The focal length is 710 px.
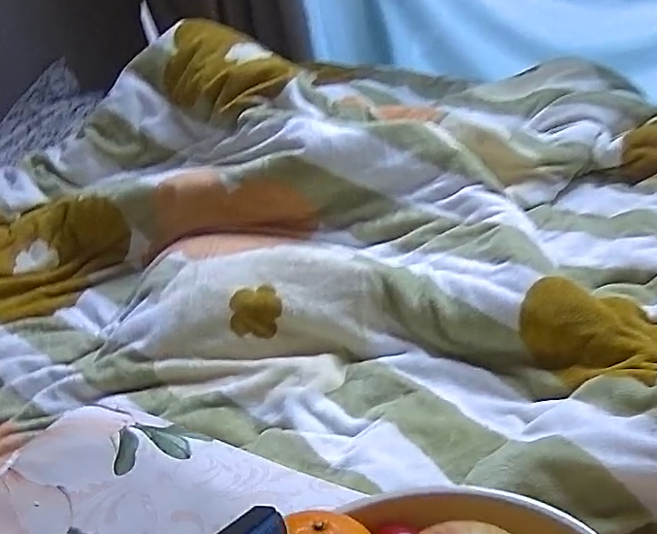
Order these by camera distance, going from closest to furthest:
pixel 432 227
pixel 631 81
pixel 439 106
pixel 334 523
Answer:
1. pixel 334 523
2. pixel 432 227
3. pixel 439 106
4. pixel 631 81

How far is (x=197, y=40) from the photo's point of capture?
1148 mm

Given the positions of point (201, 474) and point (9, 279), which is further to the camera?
point (9, 279)

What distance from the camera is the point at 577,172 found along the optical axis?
0.963m

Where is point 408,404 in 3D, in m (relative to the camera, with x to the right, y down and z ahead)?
(0.073, 0.128, 0.666)

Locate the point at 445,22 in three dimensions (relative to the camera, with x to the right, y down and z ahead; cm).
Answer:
(22.9, -51.9, 146.0)

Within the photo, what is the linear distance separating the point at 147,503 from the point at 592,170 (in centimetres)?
79.2

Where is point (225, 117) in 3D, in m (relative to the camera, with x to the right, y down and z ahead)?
(-0.158, -0.221, 1.060)

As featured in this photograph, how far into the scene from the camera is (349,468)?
58.8 cm

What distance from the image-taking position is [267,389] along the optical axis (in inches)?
28.68

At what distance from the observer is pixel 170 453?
1.415ft

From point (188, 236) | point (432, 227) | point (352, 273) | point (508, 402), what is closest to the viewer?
point (508, 402)

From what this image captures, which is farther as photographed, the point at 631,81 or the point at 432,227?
the point at 631,81

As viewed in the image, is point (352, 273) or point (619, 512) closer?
point (619, 512)

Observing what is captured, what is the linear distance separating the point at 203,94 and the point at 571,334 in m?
0.697

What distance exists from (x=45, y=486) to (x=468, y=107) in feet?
2.985

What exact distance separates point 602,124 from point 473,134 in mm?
203

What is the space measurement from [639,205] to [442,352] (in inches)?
14.79

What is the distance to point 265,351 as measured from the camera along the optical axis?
0.768 metres

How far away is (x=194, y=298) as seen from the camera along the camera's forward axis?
32.04 inches

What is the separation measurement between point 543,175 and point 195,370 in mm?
529

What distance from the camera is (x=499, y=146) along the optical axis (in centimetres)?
97.1

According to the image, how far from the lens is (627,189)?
927mm
